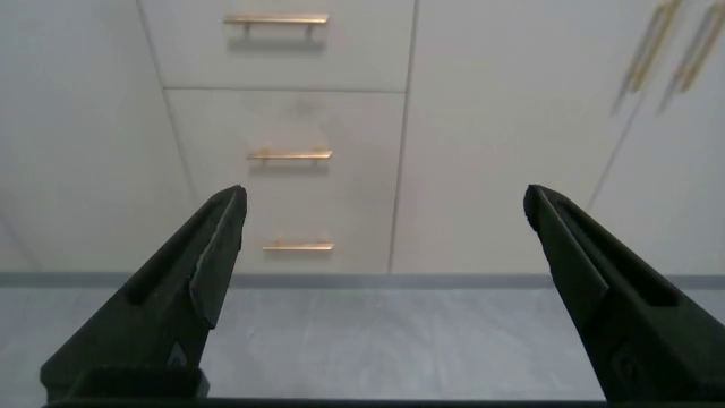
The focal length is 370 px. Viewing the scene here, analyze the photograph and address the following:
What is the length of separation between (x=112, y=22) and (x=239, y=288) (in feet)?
2.172

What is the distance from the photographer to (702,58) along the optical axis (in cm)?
59.1

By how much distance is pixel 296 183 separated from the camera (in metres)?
0.718

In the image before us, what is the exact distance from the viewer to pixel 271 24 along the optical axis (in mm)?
544

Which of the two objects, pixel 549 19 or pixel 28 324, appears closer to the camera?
pixel 549 19

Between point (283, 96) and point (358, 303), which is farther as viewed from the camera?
point (358, 303)

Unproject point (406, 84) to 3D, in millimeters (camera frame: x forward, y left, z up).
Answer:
(607, -74, 198)

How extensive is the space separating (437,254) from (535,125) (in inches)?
13.67

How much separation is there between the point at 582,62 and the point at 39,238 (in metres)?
1.147

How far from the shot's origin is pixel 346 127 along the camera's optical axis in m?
0.650

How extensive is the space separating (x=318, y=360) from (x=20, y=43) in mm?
770

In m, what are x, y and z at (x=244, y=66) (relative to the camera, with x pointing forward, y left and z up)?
(0.584, 0.186, 0.220)

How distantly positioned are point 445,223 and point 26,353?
998 millimetres

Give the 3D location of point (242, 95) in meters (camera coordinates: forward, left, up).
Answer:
(0.613, 0.197, 0.182)

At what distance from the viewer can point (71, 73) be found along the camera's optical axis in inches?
23.15

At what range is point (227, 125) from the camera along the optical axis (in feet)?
2.112

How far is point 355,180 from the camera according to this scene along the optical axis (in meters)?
0.717

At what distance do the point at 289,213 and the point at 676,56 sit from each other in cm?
72.9

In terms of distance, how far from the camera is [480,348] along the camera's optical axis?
0.843 metres

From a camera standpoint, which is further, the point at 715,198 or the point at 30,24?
the point at 715,198

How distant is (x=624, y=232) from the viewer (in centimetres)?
82.6
